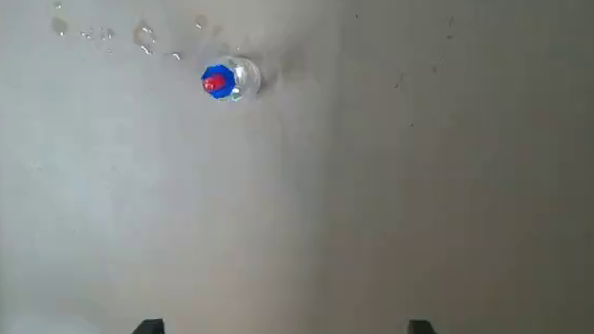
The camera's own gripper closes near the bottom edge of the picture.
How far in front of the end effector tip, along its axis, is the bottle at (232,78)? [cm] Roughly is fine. 31 cm
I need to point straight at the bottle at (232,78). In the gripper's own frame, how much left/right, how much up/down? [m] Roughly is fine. left 0.08 m, up 0.13 m
